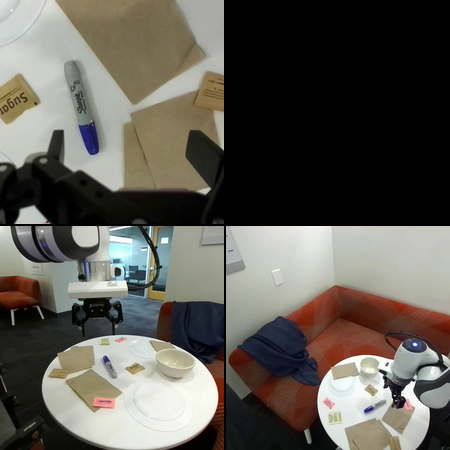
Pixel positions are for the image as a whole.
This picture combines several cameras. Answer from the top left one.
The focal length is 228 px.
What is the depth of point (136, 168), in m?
0.357
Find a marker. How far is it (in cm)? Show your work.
Position in the image: (81, 107)
Opposite edges: (69, 61), (94, 154)
Size in pixels = √((94 − 69)² + (154 − 61)²) = 96 px
True size ≈ 13.8 cm
Depth = focal length × true size ÷ size in pixels = 228 × 13.8 ÷ 96 = 32.8 cm
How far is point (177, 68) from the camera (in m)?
0.292
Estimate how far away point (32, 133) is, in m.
0.336
